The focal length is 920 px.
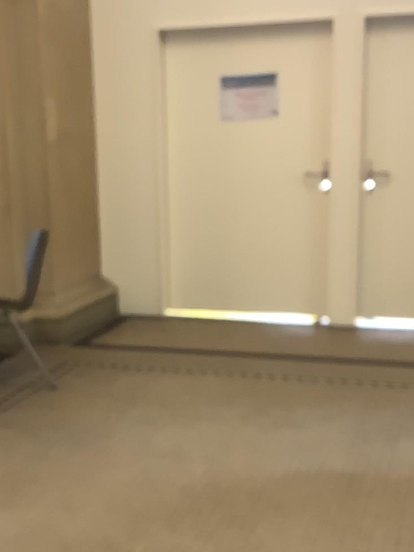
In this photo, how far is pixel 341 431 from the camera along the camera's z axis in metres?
4.11

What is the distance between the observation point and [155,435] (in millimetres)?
4114

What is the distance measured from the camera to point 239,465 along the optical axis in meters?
3.74

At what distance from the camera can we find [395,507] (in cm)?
329

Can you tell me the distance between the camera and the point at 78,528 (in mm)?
3134

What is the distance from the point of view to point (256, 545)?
9.84 feet
